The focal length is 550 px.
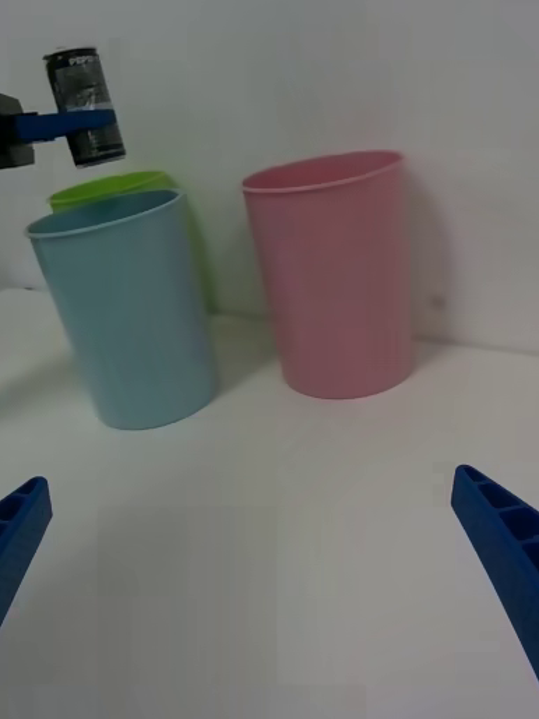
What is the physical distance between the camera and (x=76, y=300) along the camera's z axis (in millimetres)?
504

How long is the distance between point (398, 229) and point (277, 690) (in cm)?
36.3

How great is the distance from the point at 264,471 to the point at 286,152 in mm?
340

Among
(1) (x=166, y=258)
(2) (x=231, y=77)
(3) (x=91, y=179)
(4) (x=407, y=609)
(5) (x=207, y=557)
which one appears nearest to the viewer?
(4) (x=407, y=609)

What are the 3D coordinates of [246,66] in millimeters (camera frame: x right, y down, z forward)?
(-24, -311, 565)

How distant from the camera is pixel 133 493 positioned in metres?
0.491

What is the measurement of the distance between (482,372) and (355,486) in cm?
19.5

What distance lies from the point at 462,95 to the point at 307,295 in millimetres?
215

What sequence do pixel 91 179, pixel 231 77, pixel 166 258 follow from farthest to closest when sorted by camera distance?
pixel 91 179 → pixel 231 77 → pixel 166 258

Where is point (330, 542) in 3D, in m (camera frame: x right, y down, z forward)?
(0.044, 0.132, 0.405)

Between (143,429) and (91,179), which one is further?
(91,179)

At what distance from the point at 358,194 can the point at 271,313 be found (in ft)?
0.519

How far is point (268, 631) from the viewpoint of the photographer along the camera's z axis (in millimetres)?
354

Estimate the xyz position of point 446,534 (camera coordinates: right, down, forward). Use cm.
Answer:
(12.3, 12.1, 39.1)

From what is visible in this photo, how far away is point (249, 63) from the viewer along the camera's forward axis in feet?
1.843

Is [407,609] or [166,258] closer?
[407,609]

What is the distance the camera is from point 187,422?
0.578 m

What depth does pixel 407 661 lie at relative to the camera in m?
0.323

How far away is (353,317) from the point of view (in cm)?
50.3

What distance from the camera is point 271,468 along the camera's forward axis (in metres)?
0.487

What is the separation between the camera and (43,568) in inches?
17.08

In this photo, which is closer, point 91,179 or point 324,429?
point 324,429

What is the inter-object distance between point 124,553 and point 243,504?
0.330 feet
